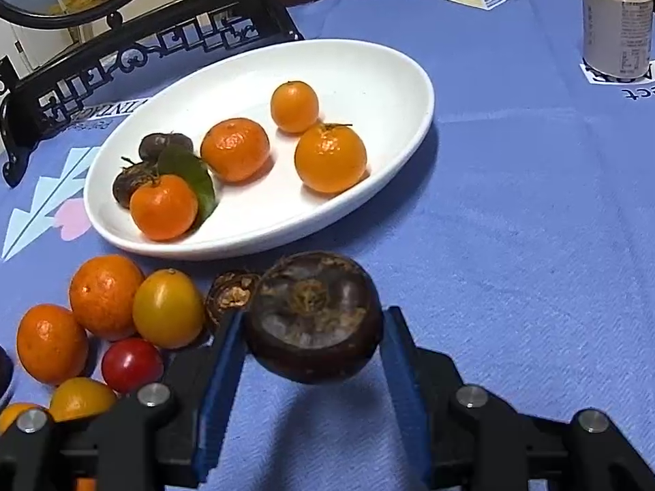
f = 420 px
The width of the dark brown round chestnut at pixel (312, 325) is 3.9 centimeters.
